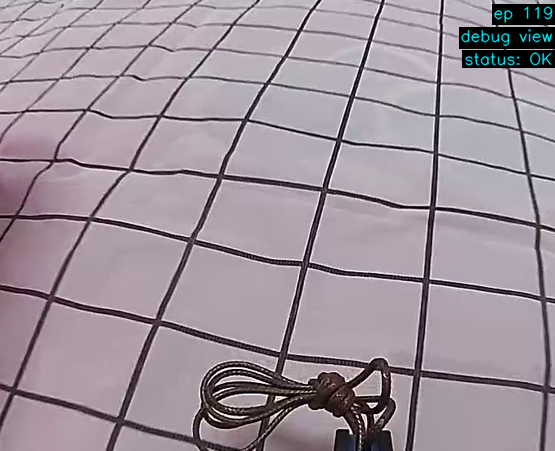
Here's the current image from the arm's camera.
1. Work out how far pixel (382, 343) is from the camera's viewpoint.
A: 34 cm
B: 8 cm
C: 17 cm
C: 17 cm
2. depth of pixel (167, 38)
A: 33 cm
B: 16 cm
A: 33 cm
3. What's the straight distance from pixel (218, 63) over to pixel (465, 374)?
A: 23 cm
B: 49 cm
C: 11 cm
A: 23 cm
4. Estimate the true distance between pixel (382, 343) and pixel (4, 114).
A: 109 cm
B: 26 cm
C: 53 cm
B: 26 cm
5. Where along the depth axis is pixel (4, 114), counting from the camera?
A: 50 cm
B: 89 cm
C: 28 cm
C: 28 cm
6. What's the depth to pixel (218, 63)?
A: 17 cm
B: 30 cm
B: 30 cm
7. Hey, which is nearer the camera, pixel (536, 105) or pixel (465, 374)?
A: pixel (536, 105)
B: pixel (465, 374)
B: pixel (465, 374)
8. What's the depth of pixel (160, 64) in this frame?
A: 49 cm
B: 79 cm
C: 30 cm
C: 30 cm
